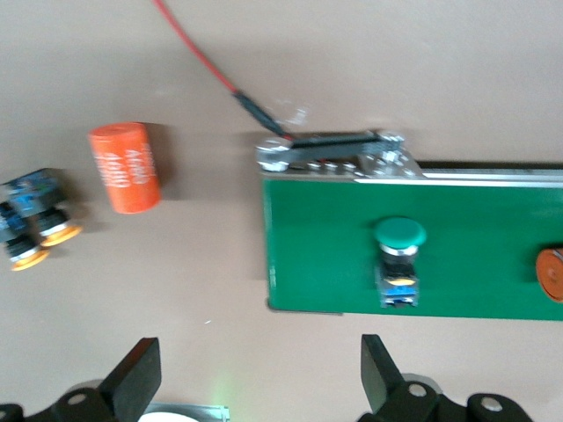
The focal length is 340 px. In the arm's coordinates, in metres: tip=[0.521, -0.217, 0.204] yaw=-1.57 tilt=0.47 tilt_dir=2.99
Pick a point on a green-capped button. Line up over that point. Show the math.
Green-capped button: pixel (396, 232)
Spot straight below the gripper: (283, 196)
Error right in the image ≈ 0.097 m
Error up in the image ≈ -0.029 m
Image right, in the arm's axes = (cos(yaw), sin(yaw)) = (cos(-1.57), sin(-1.57)) = (0.001, -1.000)
Image up, in the arm's axes = (-sin(yaw), cos(yaw)) = (1.000, 0.001)
Move = error right · image right + error up · image up = 0.097 · (0.001, -1.000) + (-0.029) · (1.000, 0.001) = (-0.029, -0.097) m
New position = tip + move = (0.521, -0.217) + (-0.029, -0.097) = (0.492, -0.314) m
Distance to move = √((-0.029)² + (-0.097)²) = 0.101 m
Lined up before moving (within 0.02 m)? 0.101 ≥ 0.02, so no
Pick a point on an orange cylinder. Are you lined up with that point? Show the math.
Orange cylinder: pixel (120, 144)
Spot straight below the gripper: (283, 196)
Error right in the image ≈ -0.148 m
Error up in the image ≈ 0.036 m
Image right, in the arm's axes = (cos(yaw), sin(yaw)) = (cos(-1.57), sin(-1.57)) = (0.001, -1.000)
Image up, in the arm's axes = (-sin(yaw), cos(yaw)) = (1.000, 0.001)
Move = error right · image right + error up · image up = -0.148 · (0.001, -1.000) + 0.036 · (1.000, 0.001) = (0.036, 0.148) m
New position = tip + move = (0.521, -0.217) + (0.036, 0.148) = (0.557, -0.069) m
Distance to move = √(0.036² + 0.148²) = 0.152 m
Lined up (within 0.02 m)? 0.152 ≥ 0.02, so no
